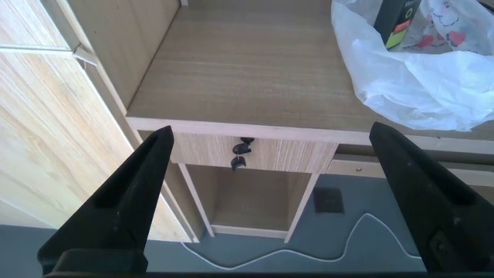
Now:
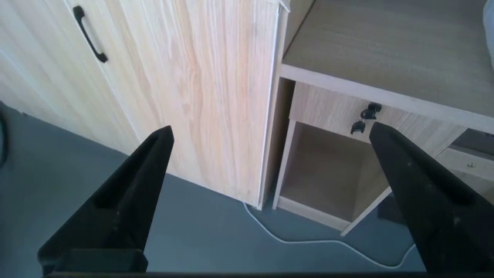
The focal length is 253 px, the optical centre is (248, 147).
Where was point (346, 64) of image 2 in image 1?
[203, 100]
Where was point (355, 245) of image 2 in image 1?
[299, 248]
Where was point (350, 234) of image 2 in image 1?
[292, 239]
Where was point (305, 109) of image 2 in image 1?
[182, 152]
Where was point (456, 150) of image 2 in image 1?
[341, 160]
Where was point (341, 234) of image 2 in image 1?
[284, 241]
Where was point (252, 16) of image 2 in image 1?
[55, 76]
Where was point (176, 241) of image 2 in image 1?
out of view
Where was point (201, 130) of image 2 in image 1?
[86, 191]
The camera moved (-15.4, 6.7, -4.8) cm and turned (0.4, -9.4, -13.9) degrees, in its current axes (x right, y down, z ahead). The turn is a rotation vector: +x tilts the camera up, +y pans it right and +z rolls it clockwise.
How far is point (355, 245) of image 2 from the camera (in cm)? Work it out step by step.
In image 1: (299, 248)
Lens distortion: small
Without the rotation = (299, 248) rotated by (-0.4, 9.4, 13.9) degrees = (316, 269)
Parallax in x = 316 - 355 = -39 px
Pixels from centre = 316 - 248 = 68 px
Depth = (focal length · move right - pixels from centre · move ahead) / parallax = (253 · (-15.4) - 68 · (-4.8)) / (-39) = (-3896.2 - (-326.4)) / (-39) = -3569.8 / (-39) = 91.5 cm
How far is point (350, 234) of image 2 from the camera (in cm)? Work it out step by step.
In image 1: (292, 239)
Lens distortion: small
Without the rotation = (292, 239) rotated by (-0.4, 9.4, 13.9) degrees = (311, 258)
Parallax in x = 311 - 350 = -39 px
Pixels from centre = 311 - 248 = 63 px
Depth = (focal length · move right - pixels from centre · move ahead) / parallax = (253 · (-15.4) - 63 · (-4.8)) / (-39) = (-3896.2 - (-302.4)) / (-39) = -3593.8 / (-39) = 92.1 cm
